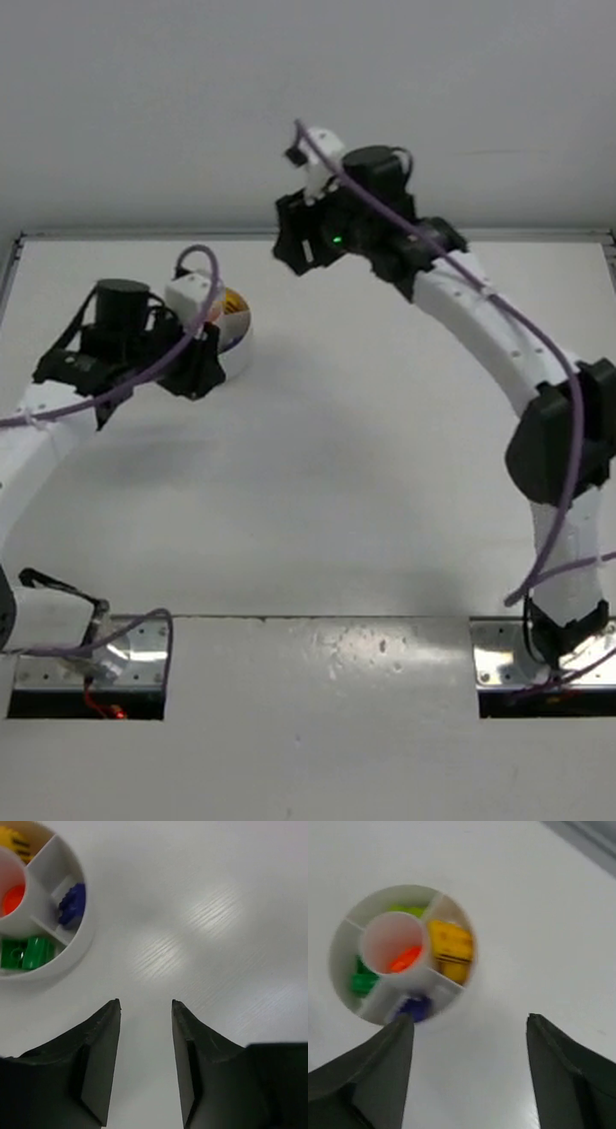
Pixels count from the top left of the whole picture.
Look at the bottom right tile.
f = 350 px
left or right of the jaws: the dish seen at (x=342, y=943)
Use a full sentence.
To center on the dish seen at (x=342, y=943), the arm must translate left.

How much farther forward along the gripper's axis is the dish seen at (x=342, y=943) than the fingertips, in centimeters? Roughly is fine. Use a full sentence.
Counting only the direction the gripper points, the dish seen at (x=342, y=943) is ahead of the jaw tips by 18 cm.

